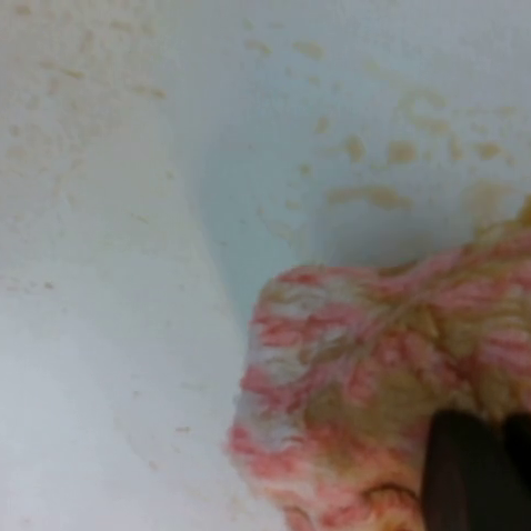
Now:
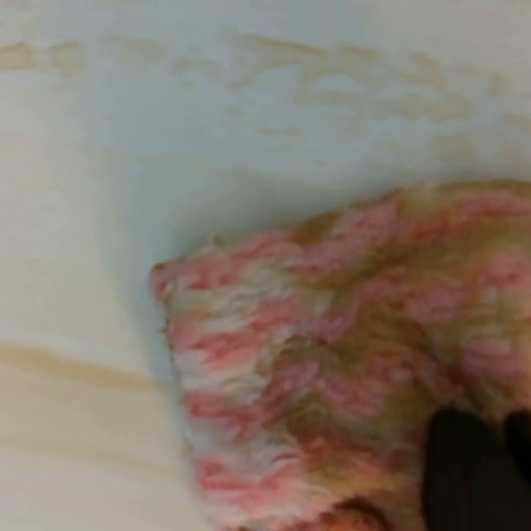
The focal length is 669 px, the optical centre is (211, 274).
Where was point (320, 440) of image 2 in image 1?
moved
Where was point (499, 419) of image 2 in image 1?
on the gripper
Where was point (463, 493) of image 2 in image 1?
on the gripper
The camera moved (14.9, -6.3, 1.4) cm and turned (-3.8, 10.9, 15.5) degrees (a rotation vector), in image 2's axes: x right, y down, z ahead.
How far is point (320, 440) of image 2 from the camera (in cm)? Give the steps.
Same point in image 1: it moved, so can't triangulate
Depth by eye ≈ 12.0 cm
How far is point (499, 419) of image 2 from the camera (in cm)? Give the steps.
Same point in image 1: it moves with the camera, so can't triangulate
Depth by eye ≈ 11.0 cm
